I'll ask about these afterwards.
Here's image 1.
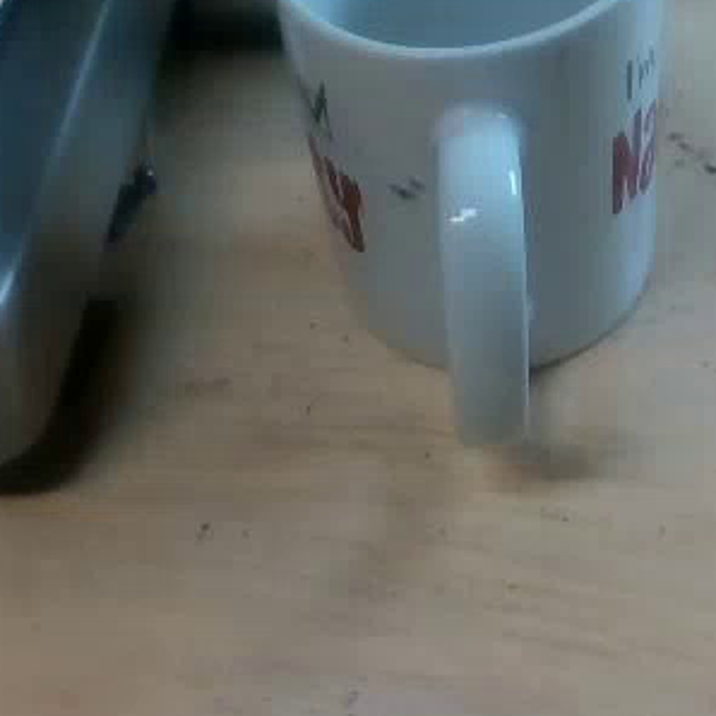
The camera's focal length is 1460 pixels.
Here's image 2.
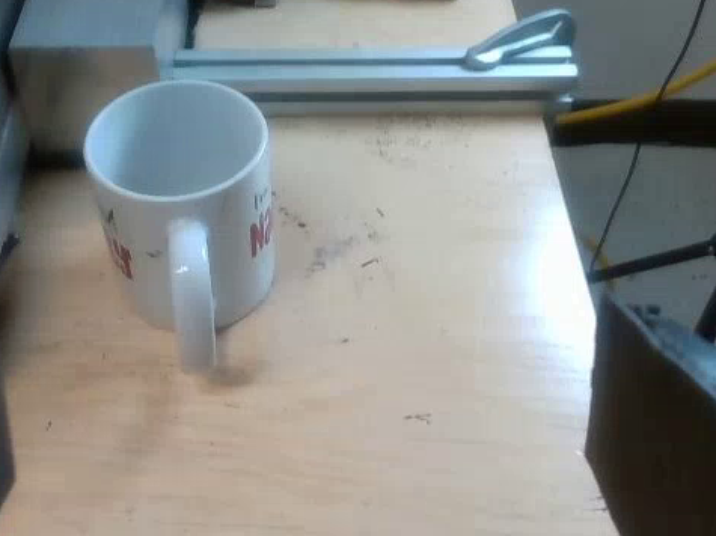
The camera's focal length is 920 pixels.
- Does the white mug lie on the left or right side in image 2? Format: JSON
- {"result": "left"}
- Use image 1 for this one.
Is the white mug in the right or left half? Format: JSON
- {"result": "right"}
